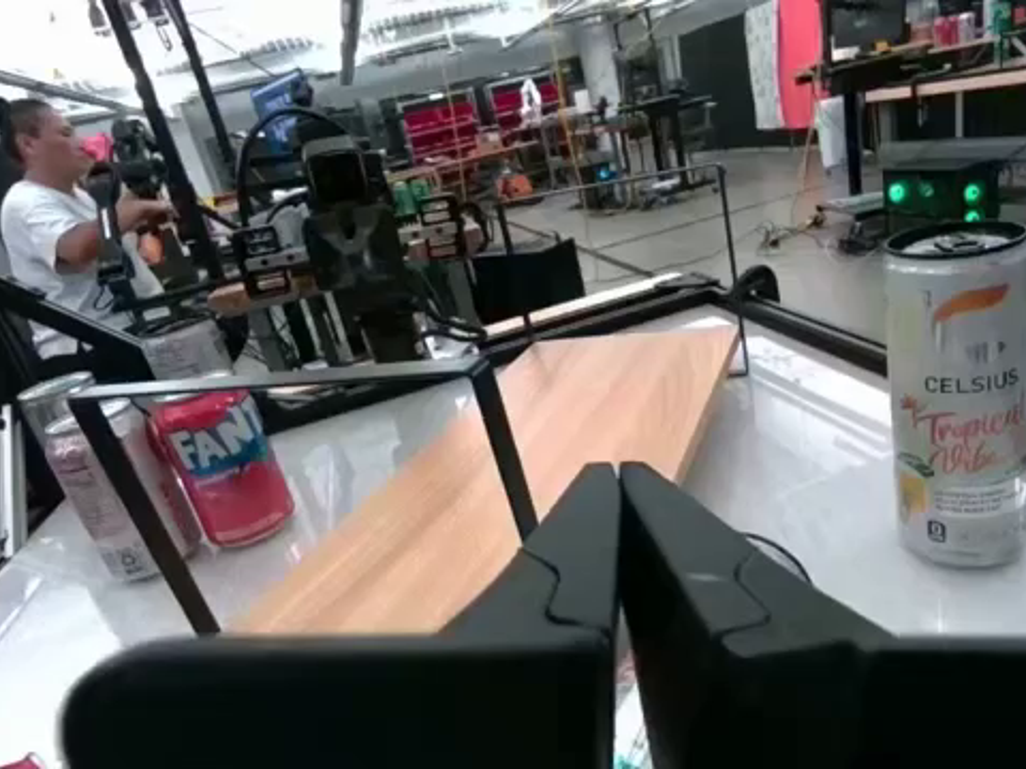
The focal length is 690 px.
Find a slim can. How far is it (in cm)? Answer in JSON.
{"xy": [958, 265], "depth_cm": 27.6}
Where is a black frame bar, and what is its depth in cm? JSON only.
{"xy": [432, 372], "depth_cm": 20.5}
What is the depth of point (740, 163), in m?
4.562
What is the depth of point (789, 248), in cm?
399.8
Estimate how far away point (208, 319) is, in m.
0.584
